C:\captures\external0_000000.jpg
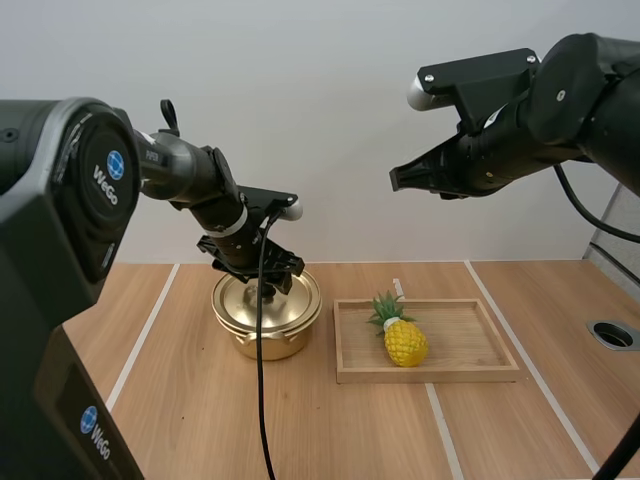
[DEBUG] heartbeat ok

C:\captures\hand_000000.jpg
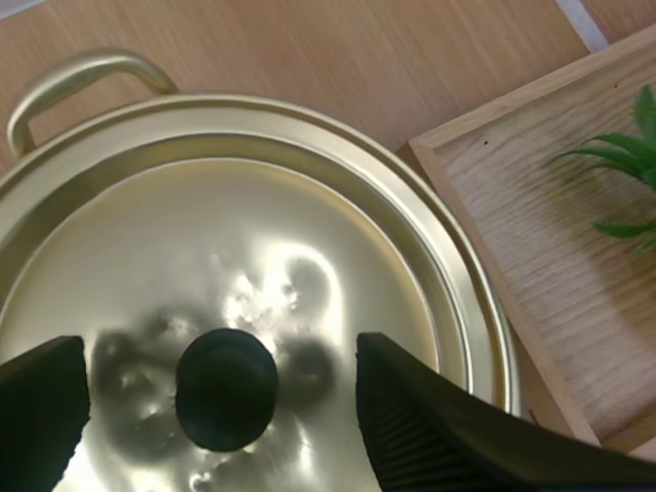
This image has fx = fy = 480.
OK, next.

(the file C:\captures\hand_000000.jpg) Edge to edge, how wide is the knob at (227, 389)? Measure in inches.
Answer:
1.0 inches
